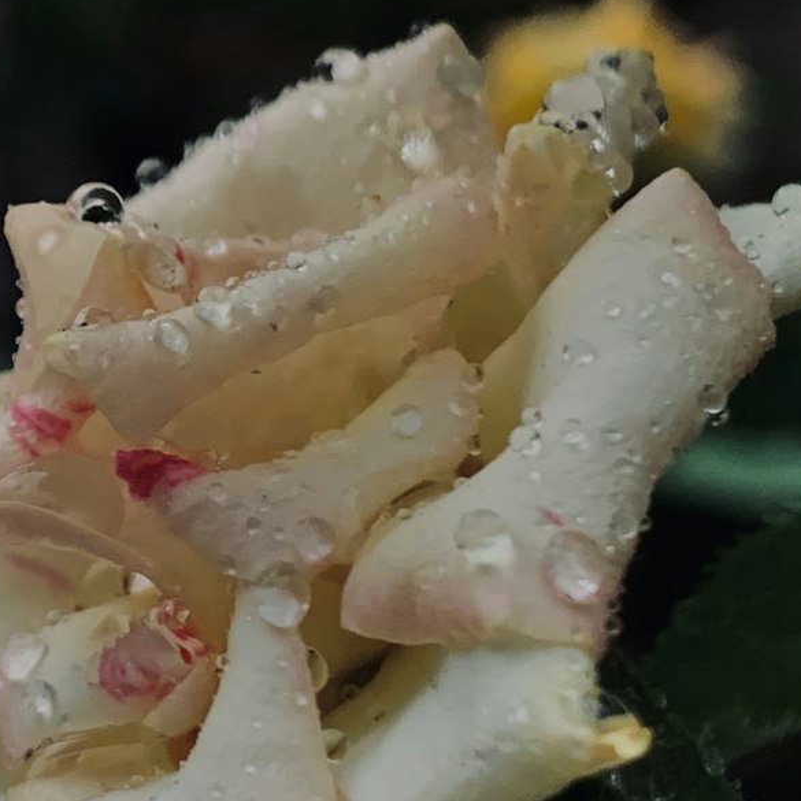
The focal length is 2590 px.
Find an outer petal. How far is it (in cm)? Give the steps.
Location: (577, 434)
Edges: (430, 642), (719, 222)
Span in pixels = sqrt((719 - 430)**2 + (642 - 222)**2) = 510 px
True span ~ 3.7 cm
Distance from the camera = focal length * true span / span in pixels = 2590 * 3.7 / 510 = 18.8 cm
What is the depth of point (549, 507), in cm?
18.6
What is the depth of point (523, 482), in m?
0.187
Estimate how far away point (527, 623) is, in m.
0.183
